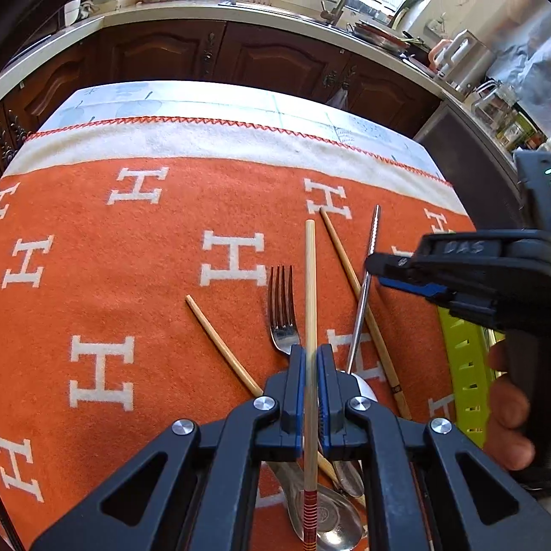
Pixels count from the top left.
> What depth does the camera see the fork at column 282, row 309 at? Roughly is fine. Reply in plain English.
That's 0.18m.
> Width of the fork at column 282, row 309 please. Roughly is fine. Reply in plain English.
The fork at column 282, row 309: about 0.02m.
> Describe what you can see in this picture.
A black gripper is over a cloth-covered surface with chopsticks, a fork and spoons on it, while a hand is visible at the right and a kitchen counter with dark wooden cabinets runs along the back.
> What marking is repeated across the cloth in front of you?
A pale letter H is repeated across it.
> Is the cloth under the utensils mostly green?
No, it is mostly orange.
